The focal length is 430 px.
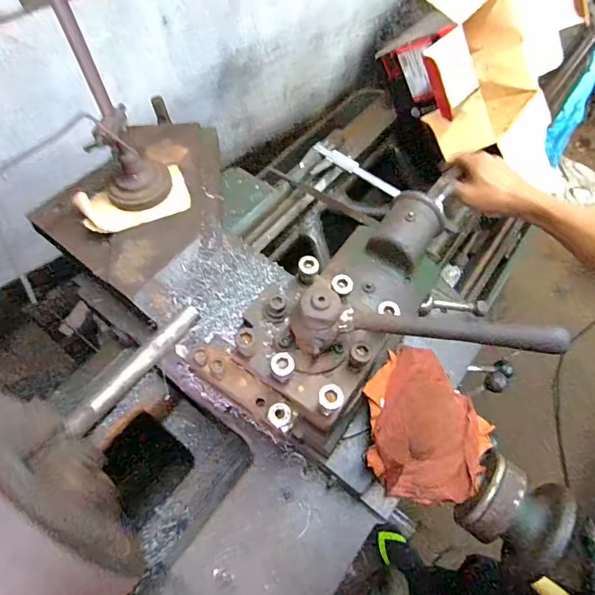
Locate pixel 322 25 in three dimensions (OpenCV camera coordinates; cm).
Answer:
(10.3, -112.9, 171.2)

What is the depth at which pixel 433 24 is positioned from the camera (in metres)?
0.699

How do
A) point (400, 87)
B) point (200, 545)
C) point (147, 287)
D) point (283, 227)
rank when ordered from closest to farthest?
point (200, 545), point (147, 287), point (283, 227), point (400, 87)

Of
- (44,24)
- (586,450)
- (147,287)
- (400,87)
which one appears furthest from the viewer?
(586,450)

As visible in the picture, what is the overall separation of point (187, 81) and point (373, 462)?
1462mm

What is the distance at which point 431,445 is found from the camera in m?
0.479

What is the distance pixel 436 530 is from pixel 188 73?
1.500 m

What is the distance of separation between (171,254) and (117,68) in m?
1.060

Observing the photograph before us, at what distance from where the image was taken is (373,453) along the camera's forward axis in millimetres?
439

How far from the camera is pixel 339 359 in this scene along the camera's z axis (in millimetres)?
386

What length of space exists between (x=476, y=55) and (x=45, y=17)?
1.074 m

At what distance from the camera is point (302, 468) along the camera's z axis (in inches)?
19.72

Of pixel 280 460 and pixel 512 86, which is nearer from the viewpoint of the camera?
pixel 280 460

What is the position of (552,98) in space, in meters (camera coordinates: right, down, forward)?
(0.582, -0.456, 0.960)

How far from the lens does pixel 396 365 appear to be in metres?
0.489

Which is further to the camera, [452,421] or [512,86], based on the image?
[512,86]

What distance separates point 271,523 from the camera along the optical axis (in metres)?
0.483

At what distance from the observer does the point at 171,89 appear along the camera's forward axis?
145.1cm

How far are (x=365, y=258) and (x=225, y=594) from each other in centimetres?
38.0

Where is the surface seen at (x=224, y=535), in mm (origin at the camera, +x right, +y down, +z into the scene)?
(-76, 244, 468)

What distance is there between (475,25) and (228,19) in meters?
0.928

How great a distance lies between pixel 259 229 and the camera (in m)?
0.683

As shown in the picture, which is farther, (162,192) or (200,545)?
(162,192)
